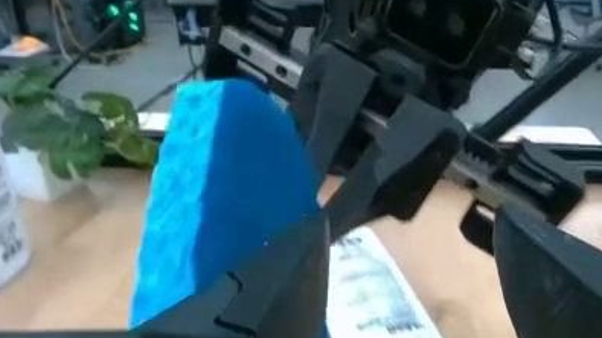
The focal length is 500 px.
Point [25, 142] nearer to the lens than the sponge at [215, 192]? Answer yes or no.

no

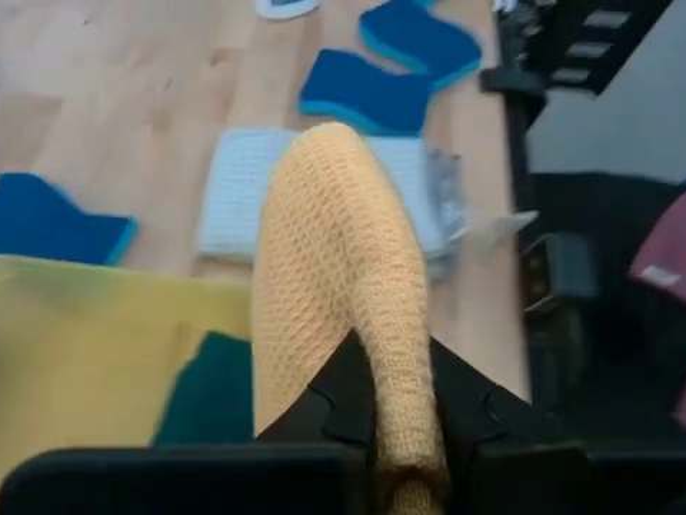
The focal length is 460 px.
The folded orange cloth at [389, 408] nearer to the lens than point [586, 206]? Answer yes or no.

yes

